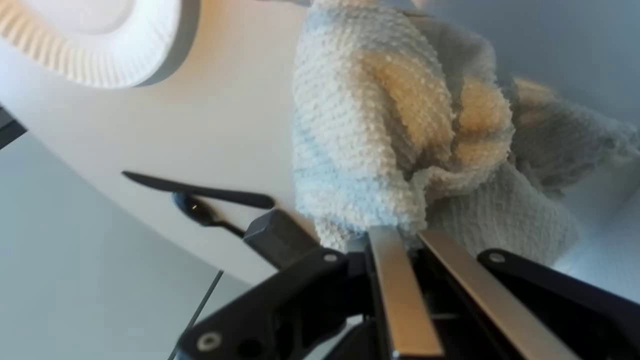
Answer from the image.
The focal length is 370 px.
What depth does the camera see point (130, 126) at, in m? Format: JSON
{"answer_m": 0.37}
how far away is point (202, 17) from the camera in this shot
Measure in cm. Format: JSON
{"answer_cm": 26}
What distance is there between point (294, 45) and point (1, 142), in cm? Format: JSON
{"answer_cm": 148}
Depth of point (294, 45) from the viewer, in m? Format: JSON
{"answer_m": 0.25}
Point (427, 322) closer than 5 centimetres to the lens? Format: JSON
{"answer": false}
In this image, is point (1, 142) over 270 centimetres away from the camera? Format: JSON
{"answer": false}
